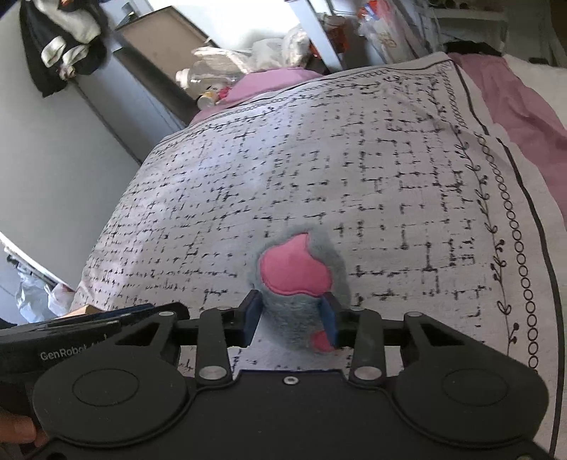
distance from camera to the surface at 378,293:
20.0 centimeters
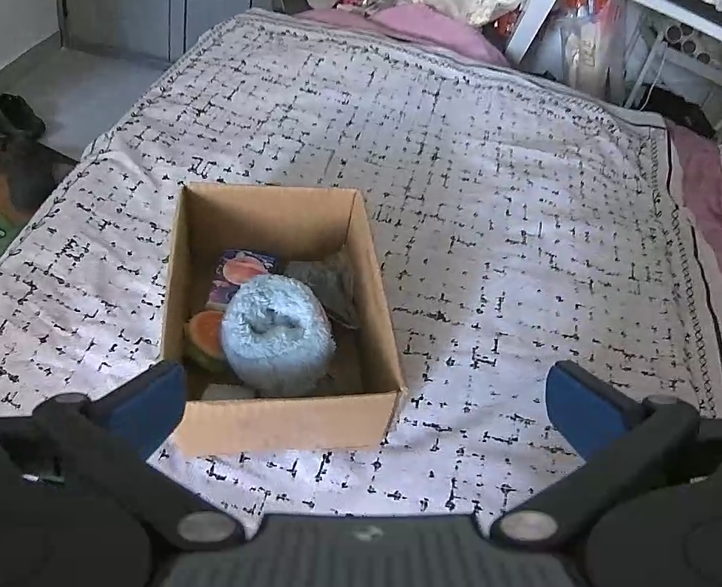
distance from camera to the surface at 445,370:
46.7 centimeters
